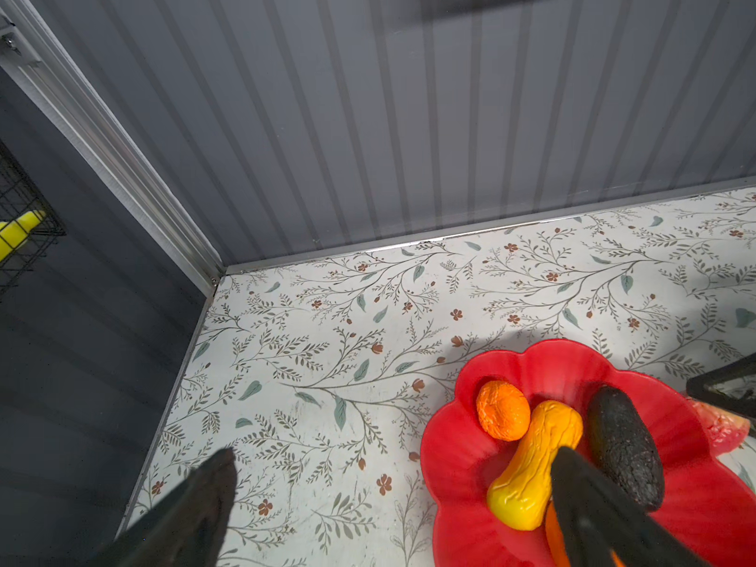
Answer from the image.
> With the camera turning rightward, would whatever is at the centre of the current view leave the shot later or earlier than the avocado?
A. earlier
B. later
A
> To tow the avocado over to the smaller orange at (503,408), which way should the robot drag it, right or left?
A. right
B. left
B
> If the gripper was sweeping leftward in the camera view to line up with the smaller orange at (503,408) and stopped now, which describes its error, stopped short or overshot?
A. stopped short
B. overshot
B
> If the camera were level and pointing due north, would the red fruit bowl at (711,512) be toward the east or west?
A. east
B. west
A
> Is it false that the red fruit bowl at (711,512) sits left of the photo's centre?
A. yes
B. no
A
